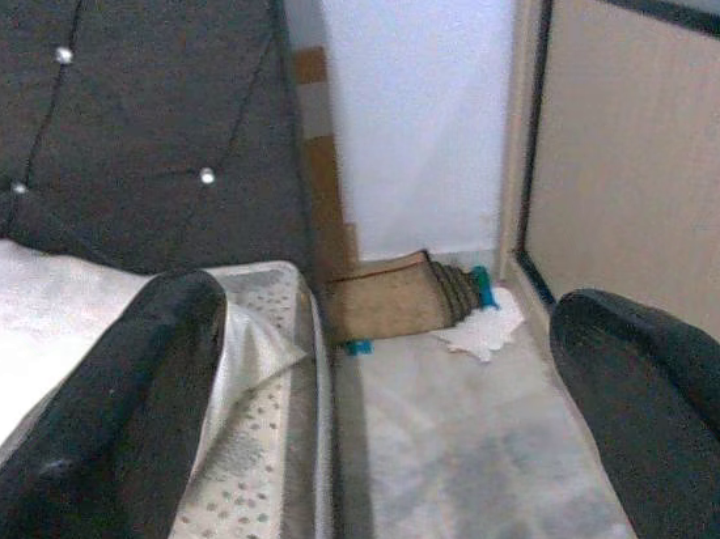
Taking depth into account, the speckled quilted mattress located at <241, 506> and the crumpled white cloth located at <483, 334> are 81 centimetres apart.
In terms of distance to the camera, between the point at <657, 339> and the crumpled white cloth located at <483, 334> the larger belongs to the crumpled white cloth located at <483, 334>.
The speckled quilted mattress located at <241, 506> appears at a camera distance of 52 centimetres.
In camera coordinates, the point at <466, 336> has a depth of 122 centimetres.
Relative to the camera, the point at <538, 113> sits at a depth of 110 centimetres.
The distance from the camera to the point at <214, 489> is 54 centimetres.
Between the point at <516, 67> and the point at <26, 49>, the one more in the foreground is the point at <26, 49>.
